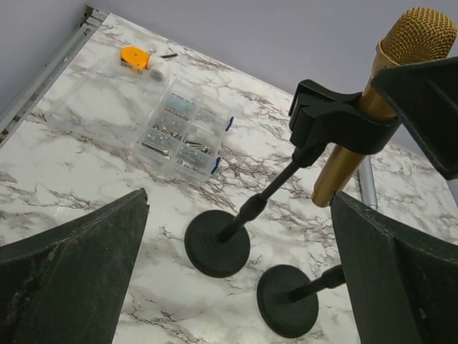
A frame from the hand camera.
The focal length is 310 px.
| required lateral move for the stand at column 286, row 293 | Right. |
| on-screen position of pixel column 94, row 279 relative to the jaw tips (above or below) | Below. |
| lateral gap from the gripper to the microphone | Right by 0.121 m. |
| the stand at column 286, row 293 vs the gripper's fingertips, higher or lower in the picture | Lower. |
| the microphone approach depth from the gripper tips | 0.113 m. |
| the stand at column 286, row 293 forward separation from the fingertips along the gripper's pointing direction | 0.066 m. |
